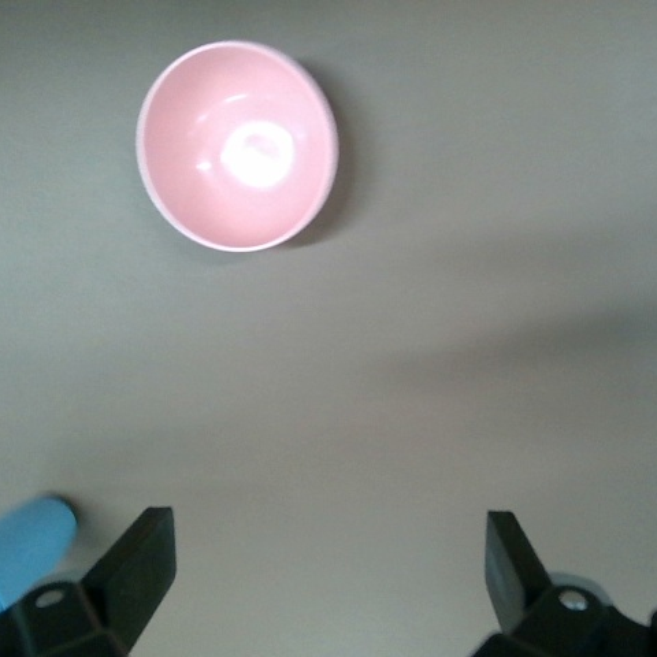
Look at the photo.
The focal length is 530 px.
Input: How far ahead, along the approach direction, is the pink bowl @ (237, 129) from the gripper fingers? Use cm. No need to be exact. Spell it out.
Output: twenty-five centimetres
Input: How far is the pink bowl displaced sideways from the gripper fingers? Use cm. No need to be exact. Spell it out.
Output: nine centimetres left
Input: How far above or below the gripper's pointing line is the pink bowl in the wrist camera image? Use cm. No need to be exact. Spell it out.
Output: eighteen centimetres up
